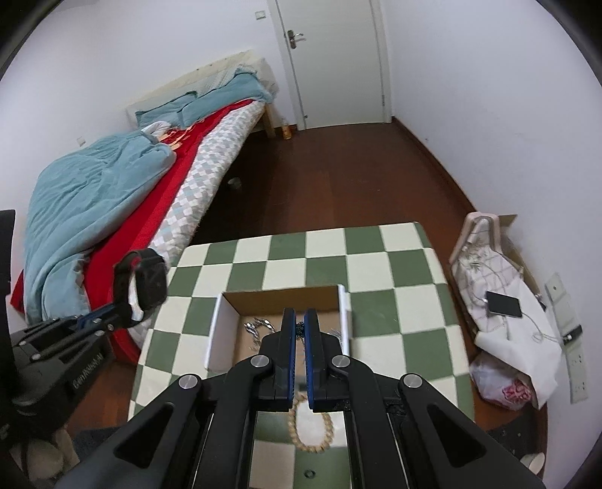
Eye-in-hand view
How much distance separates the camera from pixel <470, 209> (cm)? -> 94
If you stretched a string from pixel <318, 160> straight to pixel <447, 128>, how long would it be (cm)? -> 92
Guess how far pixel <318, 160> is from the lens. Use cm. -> 156
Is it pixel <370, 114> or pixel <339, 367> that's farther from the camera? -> pixel <370, 114>
